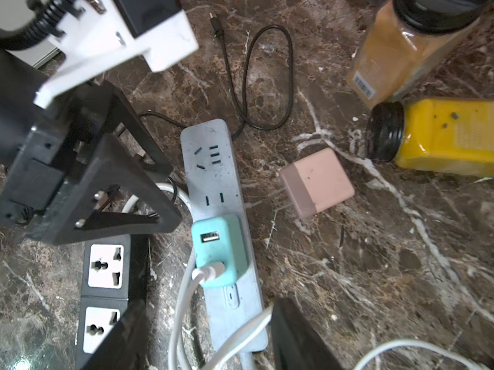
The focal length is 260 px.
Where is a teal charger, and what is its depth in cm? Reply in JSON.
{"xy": [218, 251], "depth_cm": 16.5}
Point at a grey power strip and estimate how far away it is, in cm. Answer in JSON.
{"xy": [210, 159], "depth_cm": 22.6}
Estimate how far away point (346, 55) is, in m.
0.24
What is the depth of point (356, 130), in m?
0.23
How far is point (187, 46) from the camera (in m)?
0.15
